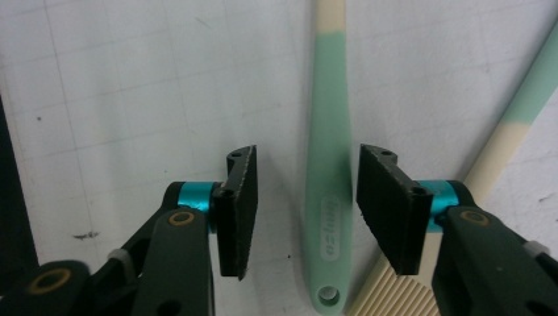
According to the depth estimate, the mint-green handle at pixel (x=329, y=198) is 4.1 inches from the camera.
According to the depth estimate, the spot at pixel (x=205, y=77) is 4.5 inches from the camera.
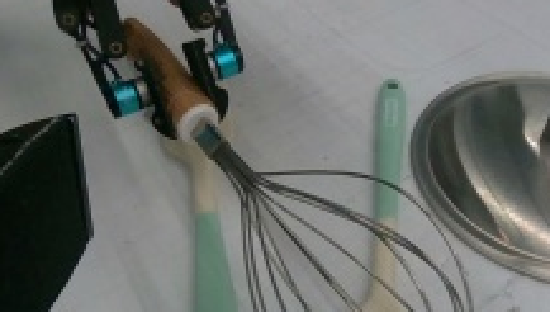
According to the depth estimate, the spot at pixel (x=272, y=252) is 10.3 inches from the camera.
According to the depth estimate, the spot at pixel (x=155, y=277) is 10.2 inches from the camera.
